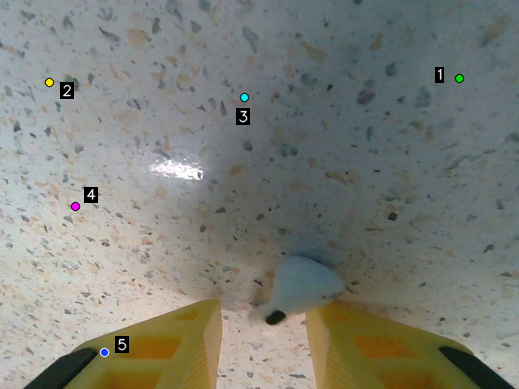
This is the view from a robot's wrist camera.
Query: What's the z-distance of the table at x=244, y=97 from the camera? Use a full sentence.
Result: Judging by eye, the table at x=244, y=97 is 6.3 centimetres from the camera.
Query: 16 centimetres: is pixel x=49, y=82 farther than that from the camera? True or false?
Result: False
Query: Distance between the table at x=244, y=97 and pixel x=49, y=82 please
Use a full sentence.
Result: The Euclidean distance from the table at x=244, y=97 to pixel x=49, y=82 measures 4.5 centimetres.
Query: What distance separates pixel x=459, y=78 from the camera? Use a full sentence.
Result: From the viewpoint of this photo, pixel x=459, y=78 is 5.4 centimetres away.
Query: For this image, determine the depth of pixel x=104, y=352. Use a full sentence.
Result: Pixel x=104, y=352 is at a depth of 6.2 centimetres.
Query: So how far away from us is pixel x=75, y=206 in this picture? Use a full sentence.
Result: The estimated depth of pixel x=75, y=206 from the camera is 9.0 centimetres.
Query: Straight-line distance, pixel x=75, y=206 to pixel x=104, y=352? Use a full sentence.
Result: The distance from pixel x=75, y=206 to pixel x=104, y=352 is 4.5 centimetres.
